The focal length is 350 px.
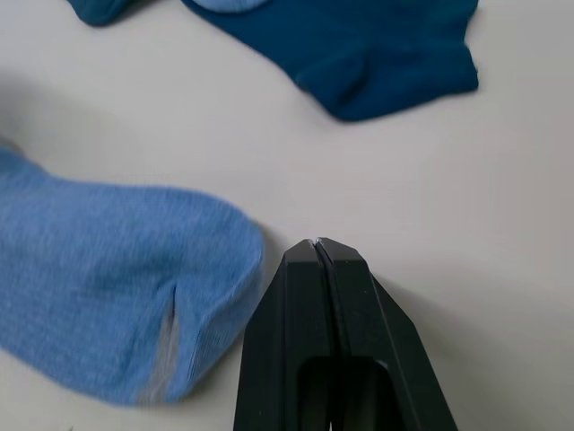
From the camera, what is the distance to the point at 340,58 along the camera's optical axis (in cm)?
16.7

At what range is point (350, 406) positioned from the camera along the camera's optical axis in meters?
0.061

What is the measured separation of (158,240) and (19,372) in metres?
0.072

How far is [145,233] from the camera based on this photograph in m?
0.119

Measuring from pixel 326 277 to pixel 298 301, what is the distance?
0.011m

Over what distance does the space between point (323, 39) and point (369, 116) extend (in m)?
0.059

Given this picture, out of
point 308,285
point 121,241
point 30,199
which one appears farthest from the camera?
point 30,199

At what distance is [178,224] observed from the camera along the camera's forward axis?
116 millimetres

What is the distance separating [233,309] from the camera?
10.2 centimetres

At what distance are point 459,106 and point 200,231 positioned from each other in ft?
0.395

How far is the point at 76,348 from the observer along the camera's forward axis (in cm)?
11.7

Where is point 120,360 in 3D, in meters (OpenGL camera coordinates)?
(-0.052, -0.045, -0.110)

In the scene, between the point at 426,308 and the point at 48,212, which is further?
the point at 48,212

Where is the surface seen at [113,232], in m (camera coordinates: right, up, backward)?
(-0.061, -0.006, -0.124)

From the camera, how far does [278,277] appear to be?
2.97 inches

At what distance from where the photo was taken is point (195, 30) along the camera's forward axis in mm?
219

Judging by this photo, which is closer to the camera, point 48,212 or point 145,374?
point 145,374

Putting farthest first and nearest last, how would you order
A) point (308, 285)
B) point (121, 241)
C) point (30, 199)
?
1. point (30, 199)
2. point (121, 241)
3. point (308, 285)

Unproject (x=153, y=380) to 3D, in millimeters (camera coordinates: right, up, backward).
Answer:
(-40, -50, -106)

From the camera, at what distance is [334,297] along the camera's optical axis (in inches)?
2.61

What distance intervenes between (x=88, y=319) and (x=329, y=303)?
0.307 feet

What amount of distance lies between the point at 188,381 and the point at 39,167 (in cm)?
14.8

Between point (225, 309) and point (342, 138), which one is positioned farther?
point (342, 138)
